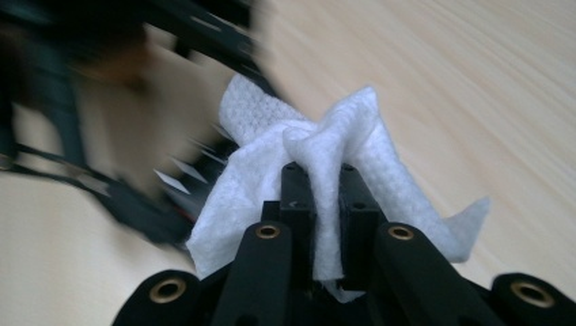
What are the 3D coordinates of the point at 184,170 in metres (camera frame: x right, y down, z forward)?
(-0.043, 0.003, 0.123)

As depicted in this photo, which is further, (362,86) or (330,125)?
(362,86)

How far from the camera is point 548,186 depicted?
0.545ft

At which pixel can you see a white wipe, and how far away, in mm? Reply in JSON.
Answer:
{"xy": [353, 136], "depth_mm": 100}

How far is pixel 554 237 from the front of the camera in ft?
0.493

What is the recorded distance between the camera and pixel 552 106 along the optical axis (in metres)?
0.200

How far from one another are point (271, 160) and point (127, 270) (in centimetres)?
9.4

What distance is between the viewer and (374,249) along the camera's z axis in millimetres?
68

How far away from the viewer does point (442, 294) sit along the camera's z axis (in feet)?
0.164

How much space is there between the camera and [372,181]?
0.327ft

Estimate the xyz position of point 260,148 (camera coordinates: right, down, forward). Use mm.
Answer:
(-9, -5, 98)

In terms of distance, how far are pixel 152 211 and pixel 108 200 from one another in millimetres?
16

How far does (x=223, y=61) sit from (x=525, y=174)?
0.589 ft

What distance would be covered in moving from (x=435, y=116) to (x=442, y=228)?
0.122 metres

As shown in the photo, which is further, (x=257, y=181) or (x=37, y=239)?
(x=37, y=239)

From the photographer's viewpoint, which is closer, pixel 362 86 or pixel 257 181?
pixel 257 181

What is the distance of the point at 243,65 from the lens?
12.9cm

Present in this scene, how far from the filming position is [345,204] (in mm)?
75
